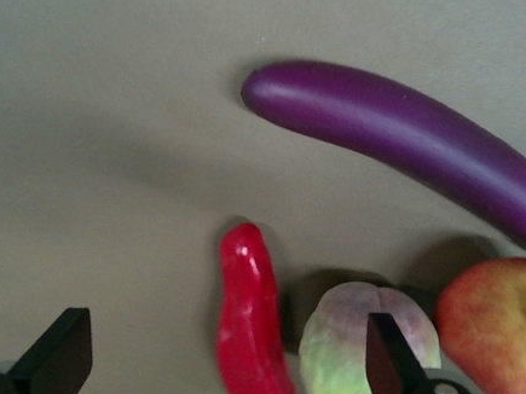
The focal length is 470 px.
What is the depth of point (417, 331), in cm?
23.2
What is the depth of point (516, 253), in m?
0.274
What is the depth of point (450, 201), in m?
0.268
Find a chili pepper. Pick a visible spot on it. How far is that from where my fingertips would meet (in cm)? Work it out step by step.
Where the fingertips would meet: pixel (229, 339), depth ≈ 16.4 cm
Chili pepper: pixel (252, 329), depth ≈ 25.9 cm
Forward = object depth - fingertip depth = 25.9 - 16.4 = 9.5 cm
Right of the fingertips ≈ 0.7 cm
Down from the fingertips ≈ 3.0 cm
Total distance = sqrt(forward^2 + right^2 + down^2) = sqrt(9.5^2 + 0.7^2 + 3.0^2) = 10.0 cm
